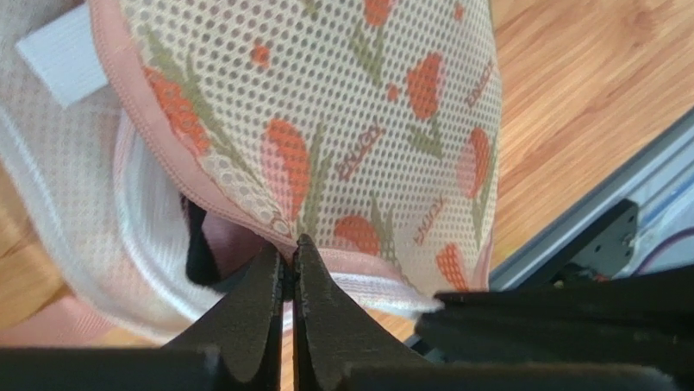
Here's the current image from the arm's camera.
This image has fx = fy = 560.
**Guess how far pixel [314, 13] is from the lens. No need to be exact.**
About 158 mm.

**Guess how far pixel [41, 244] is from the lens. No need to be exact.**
About 189 mm.

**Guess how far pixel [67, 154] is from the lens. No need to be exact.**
About 178 mm.

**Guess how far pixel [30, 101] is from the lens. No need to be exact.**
About 164 mm.

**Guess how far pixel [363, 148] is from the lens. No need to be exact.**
About 184 mm.

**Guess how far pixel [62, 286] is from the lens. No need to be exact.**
About 201 mm.

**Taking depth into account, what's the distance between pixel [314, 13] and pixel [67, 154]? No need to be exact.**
About 94 mm.

